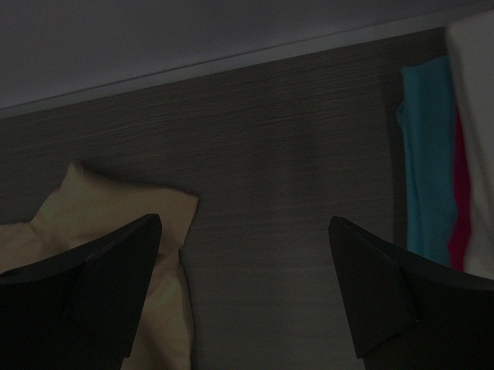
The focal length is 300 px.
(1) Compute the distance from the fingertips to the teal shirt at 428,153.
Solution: ~6.2 inches
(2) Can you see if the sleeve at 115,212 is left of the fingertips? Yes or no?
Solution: yes
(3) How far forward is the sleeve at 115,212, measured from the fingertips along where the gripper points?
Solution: ~4.4 inches
